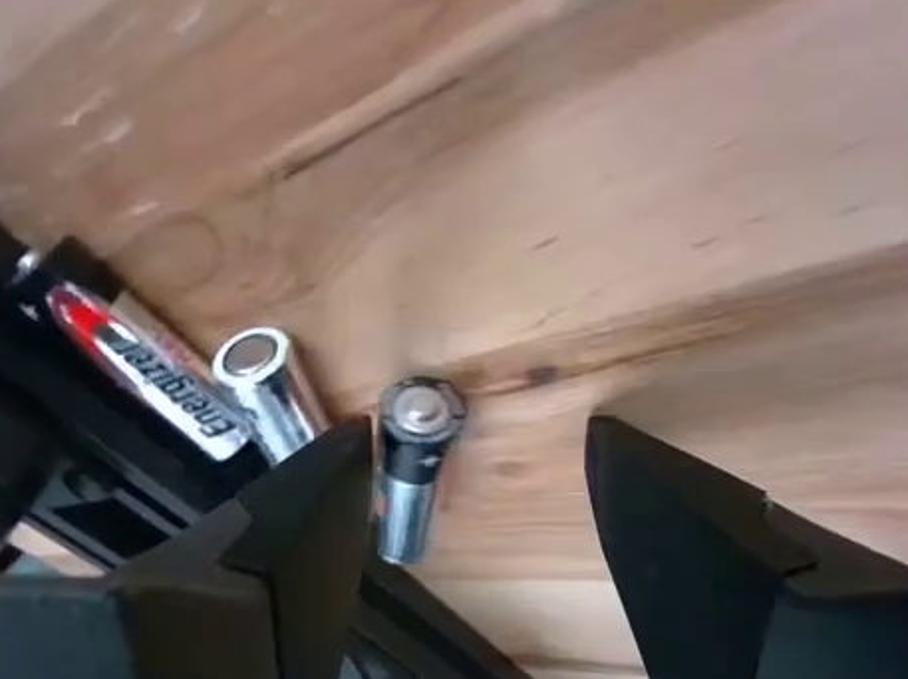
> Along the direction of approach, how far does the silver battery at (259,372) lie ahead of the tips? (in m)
0.008 metres ahead.
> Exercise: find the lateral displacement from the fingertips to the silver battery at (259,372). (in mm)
40 millimetres to the left, roughly.
